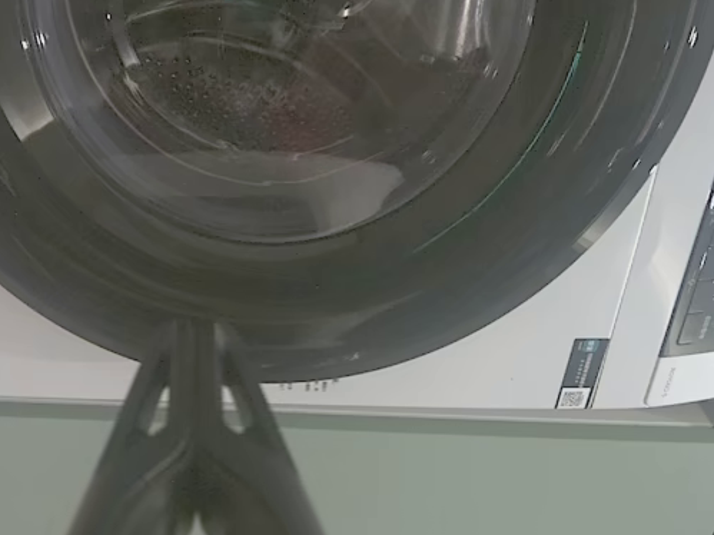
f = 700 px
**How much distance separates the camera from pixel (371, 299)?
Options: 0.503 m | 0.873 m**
0.503 m

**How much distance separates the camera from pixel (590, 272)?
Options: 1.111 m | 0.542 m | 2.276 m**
0.542 m

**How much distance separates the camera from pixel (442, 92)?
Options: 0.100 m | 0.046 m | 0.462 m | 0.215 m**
0.462 m

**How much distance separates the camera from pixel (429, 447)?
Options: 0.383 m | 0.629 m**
0.629 m

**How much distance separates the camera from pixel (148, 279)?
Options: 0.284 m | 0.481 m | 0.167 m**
0.481 m

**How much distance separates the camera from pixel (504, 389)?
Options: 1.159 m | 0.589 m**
0.589 m

